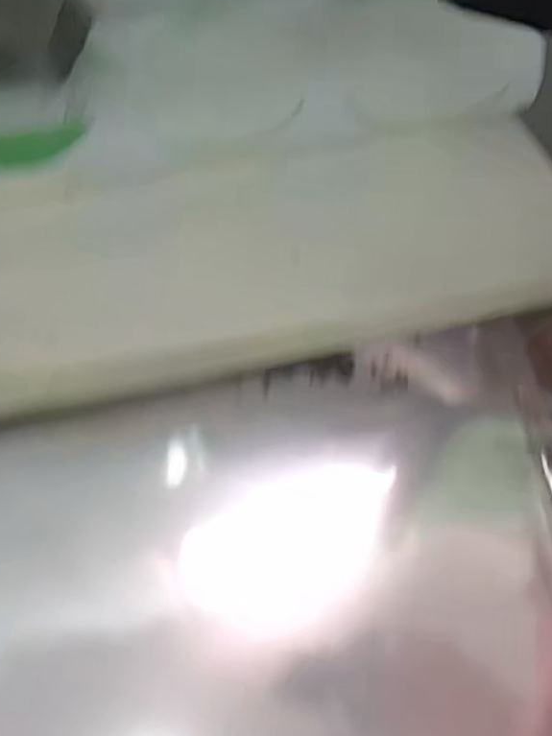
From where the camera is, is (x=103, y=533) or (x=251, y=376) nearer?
(x=251, y=376)

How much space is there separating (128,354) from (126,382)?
0.020m

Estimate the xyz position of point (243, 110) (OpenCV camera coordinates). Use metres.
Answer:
(-0.026, -0.201, 0.522)

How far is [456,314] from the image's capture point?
47.6cm

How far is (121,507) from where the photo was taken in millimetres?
529

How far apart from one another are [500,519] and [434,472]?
0.223 ft

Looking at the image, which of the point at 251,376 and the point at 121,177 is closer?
the point at 251,376

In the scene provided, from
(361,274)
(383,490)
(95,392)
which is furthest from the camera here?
(383,490)

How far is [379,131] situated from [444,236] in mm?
106

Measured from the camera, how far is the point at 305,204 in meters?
0.519

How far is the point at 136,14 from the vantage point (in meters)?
0.559

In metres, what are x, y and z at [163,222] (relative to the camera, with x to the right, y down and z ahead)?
(-0.089, -0.115, 0.527)

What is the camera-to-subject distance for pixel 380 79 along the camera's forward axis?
526mm

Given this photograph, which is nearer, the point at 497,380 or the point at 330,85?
the point at 497,380

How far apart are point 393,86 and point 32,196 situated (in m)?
0.296

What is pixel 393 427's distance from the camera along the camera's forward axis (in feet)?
1.584

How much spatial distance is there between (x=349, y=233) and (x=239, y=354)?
130 millimetres

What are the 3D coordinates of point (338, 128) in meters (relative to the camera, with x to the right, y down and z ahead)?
(0.049, -0.189, 0.525)

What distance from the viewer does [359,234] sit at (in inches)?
19.77

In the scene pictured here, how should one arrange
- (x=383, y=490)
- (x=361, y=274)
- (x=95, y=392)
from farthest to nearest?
(x=383, y=490) > (x=361, y=274) > (x=95, y=392)

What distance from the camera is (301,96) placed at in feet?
1.689

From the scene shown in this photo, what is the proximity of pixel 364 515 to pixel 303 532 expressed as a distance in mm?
57

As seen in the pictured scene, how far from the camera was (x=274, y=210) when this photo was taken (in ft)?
1.697
